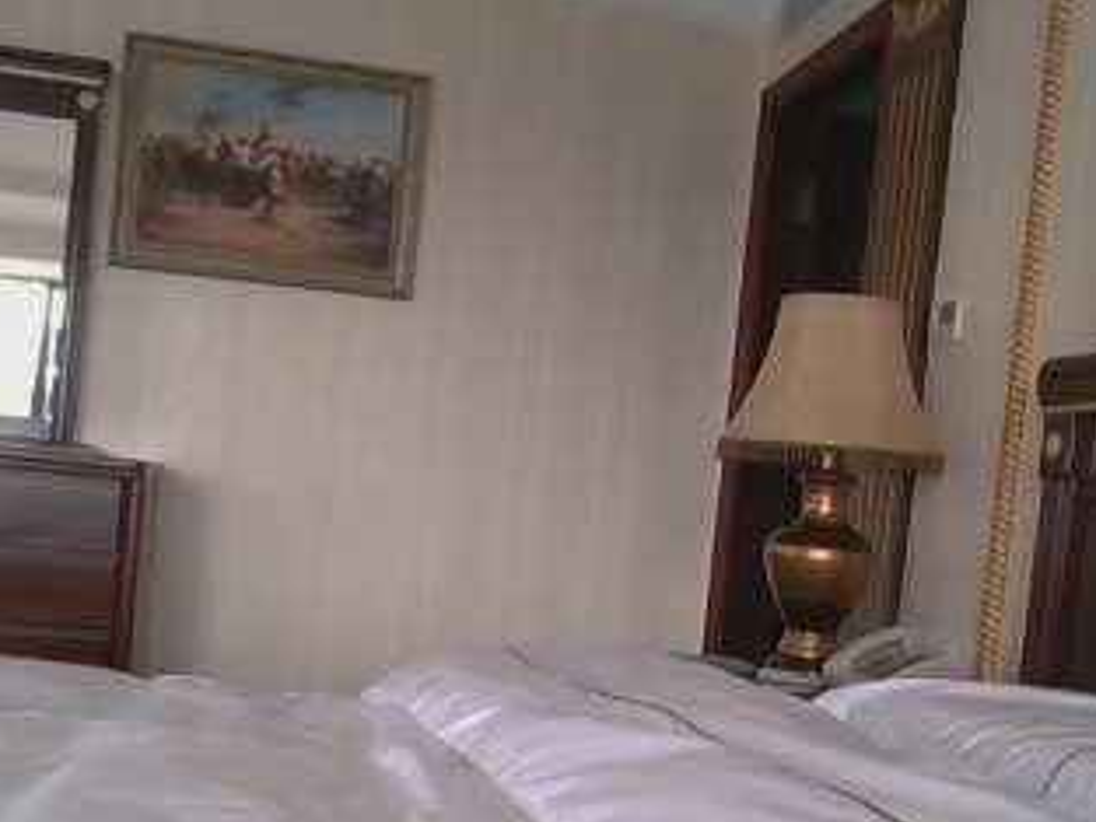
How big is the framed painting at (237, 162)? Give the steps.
Real size ≈ 77.7 cm
Endpoints: (121, 149), (417, 183)
Apparent size = √((417 - 121)² + (183 - 149)²) = 298 px
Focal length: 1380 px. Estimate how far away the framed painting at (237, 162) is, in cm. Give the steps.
Depth = focal length · real size / apparent size = 1380 · 77.7 / 298 = 359.8 cm
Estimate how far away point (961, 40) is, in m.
2.758
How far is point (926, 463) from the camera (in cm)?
260.7
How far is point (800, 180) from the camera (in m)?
3.790
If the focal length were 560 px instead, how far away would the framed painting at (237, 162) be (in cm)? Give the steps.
Depth = focal length · real size / apparent size = 560 · 77.7 / 298 = 146.0 cm
